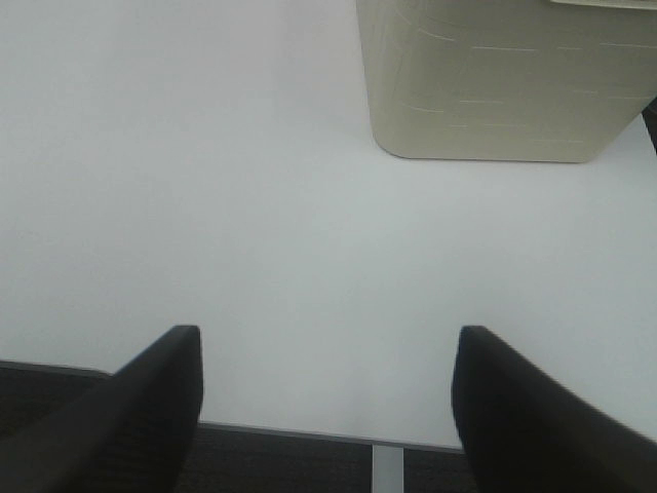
- camera-to-spot at pixel <563, 344> distance (centimetres): 33.9
- camera-to-beige basket located at <503, 83> distance (centimetres): 34.3
- camera-to-spot at pixel <314, 191> distance (centimetres): 40.6
